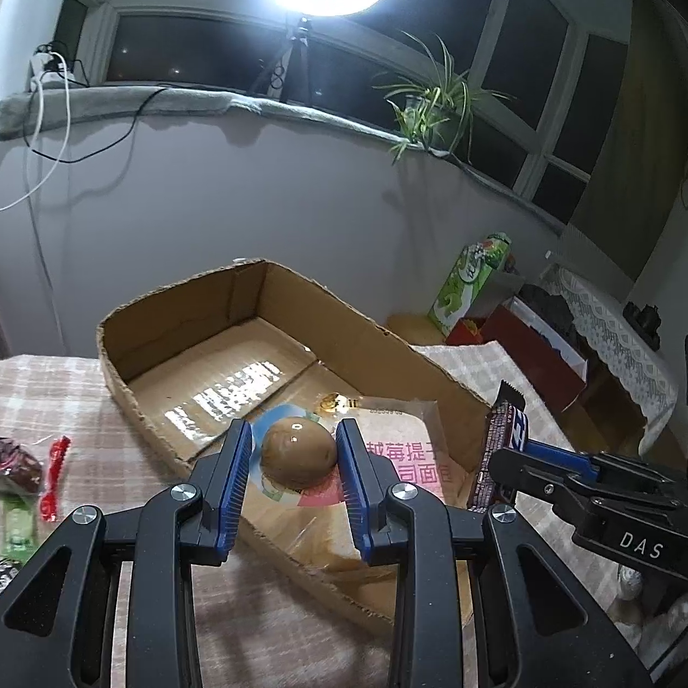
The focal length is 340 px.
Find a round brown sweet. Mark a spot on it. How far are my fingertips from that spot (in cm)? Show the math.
Where the fingertips would meet: pixel (293, 429), depth ≈ 13.1 cm
Round brown sweet: pixel (298, 453), depth ≈ 10.6 cm
Ahead = object depth - fingertip depth = 10.6 - 13.1 = -2.5 cm
Right of the fingertips ≈ 0.2 cm
Down from the fingertips ≈ 0.2 cm
Distance = √(ahead² + right² + down²) = √((-2.5)² + 0.2² + 0.2²) = 2.5 cm
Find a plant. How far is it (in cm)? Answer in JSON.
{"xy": [437, 102], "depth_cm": 47.8}
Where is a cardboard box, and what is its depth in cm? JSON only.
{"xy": [211, 347], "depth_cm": 27.1}
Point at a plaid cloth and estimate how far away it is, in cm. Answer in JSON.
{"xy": [102, 473], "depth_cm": 17.2}
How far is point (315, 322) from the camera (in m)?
0.28
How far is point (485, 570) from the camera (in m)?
0.06
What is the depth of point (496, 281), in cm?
74.7
